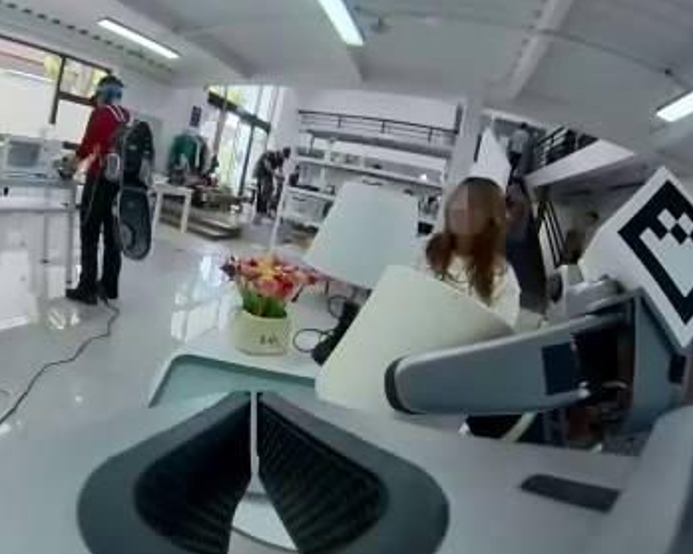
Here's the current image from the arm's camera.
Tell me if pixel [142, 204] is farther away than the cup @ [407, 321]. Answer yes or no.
yes
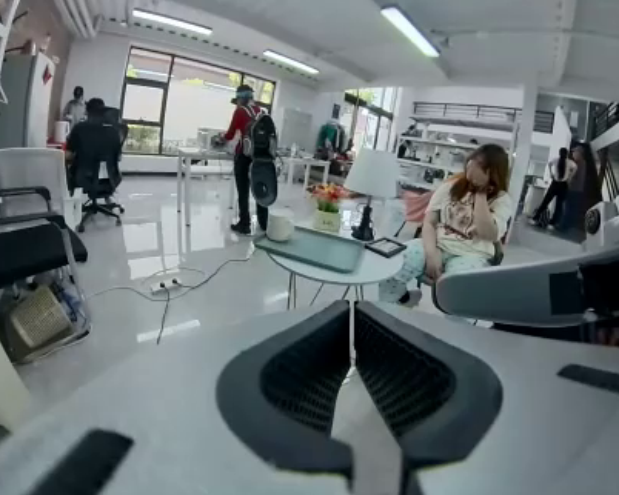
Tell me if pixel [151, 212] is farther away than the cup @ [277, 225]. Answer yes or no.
yes
